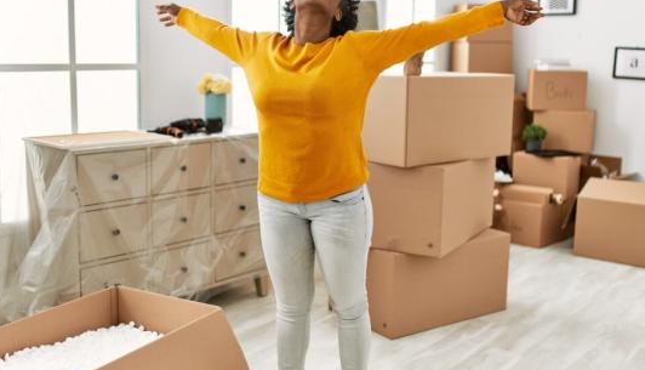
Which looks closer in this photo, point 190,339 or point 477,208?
point 190,339

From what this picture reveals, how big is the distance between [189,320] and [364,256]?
0.58m

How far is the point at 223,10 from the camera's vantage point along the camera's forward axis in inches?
142

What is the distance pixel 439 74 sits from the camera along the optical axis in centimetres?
294

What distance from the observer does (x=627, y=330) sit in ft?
10.2

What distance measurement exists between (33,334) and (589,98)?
13.2 feet

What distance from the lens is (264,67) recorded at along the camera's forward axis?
6.21 feet

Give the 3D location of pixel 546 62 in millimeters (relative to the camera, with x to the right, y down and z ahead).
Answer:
(1491, -817, 4939)

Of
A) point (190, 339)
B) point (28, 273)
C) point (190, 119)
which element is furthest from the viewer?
point (190, 119)

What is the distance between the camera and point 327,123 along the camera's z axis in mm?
1842

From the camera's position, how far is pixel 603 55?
194 inches

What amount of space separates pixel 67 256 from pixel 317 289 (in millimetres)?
1260

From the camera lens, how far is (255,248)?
337 cm

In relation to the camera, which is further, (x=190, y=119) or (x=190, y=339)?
(x=190, y=119)

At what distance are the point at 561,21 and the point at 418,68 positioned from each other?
9.12 feet

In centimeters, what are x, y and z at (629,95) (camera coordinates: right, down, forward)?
(200, -58, 483)

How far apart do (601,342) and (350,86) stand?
1772mm

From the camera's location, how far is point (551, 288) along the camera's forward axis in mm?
3687

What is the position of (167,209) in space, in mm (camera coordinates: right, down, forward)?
(-634, 99, 3007)

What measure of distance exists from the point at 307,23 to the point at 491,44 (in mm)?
3501

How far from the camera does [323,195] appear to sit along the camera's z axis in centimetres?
188

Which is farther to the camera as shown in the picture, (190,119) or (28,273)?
(190,119)

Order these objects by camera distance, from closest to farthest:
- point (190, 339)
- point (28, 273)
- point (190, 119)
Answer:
point (190, 339)
point (28, 273)
point (190, 119)
